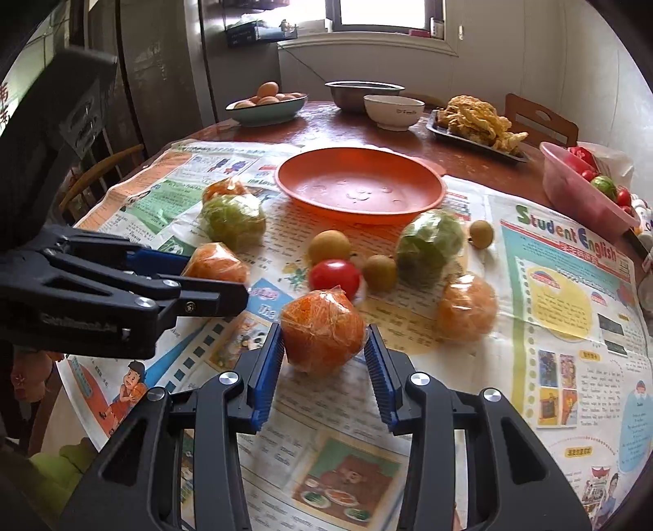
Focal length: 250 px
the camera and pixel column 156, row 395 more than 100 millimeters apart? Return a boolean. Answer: false
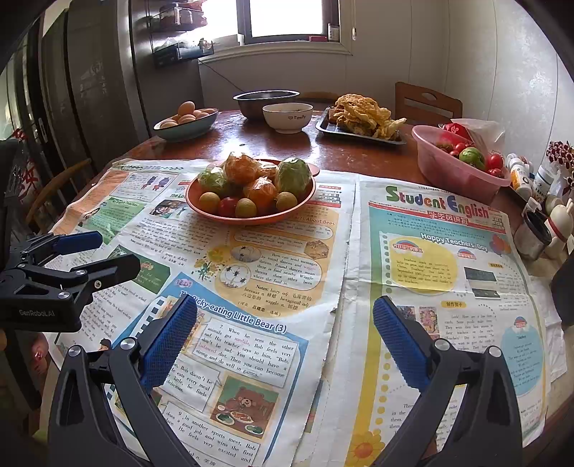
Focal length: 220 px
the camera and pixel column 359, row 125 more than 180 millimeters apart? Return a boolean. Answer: true
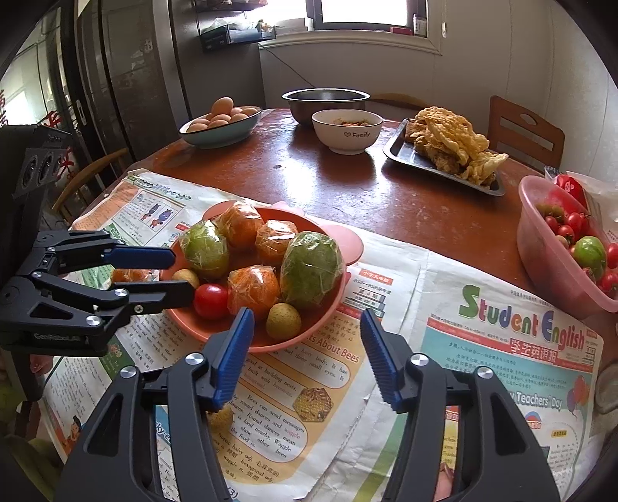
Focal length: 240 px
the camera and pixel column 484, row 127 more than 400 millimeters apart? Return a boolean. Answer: true
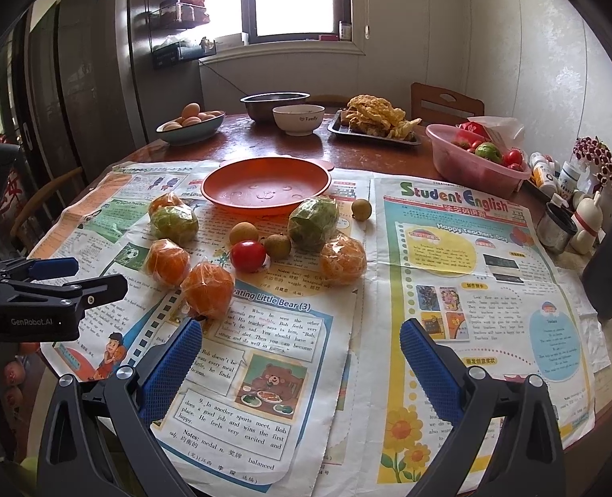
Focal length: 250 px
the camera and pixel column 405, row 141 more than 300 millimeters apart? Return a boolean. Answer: true
